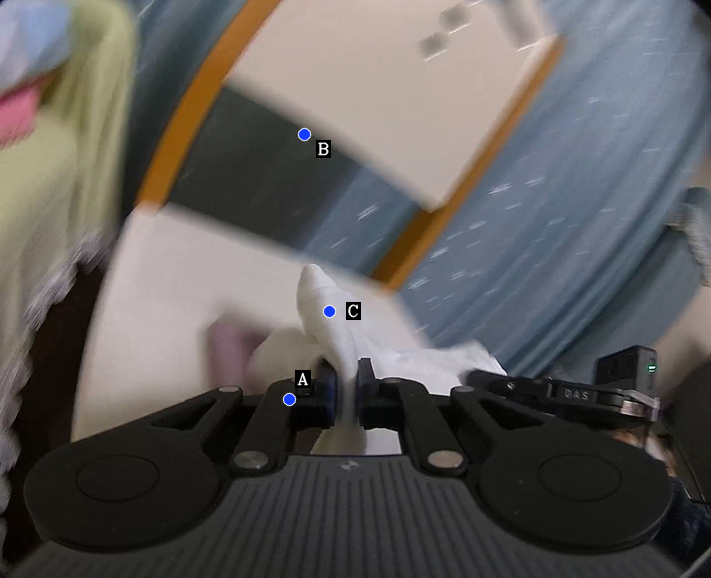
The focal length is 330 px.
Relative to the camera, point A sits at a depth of 87 millimetres.
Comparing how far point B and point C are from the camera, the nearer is point C.
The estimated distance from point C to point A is 62 millimetres.
